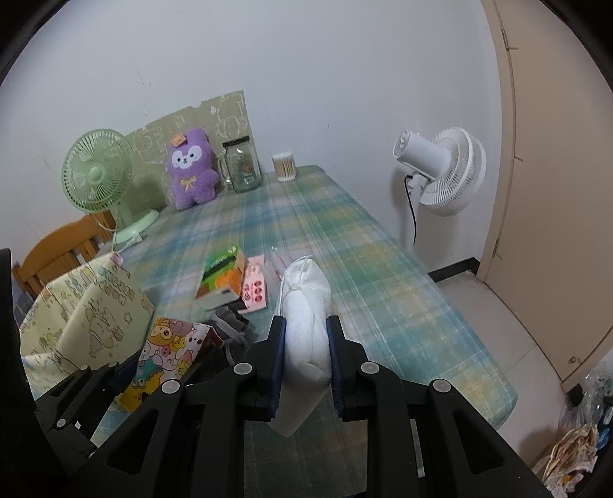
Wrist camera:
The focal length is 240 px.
> What's the range from the camera to the spot at (118,253) (inches)? Leave out the unit.
17.8
> As seen in the photo, which lies farther from the camera: the spot at (426,156) or the spot at (296,234)?
spot at (426,156)
> What's the length of the vector from the spot at (122,397) to the spot at (348,225) (inches)? Leave out the unit.
13.4
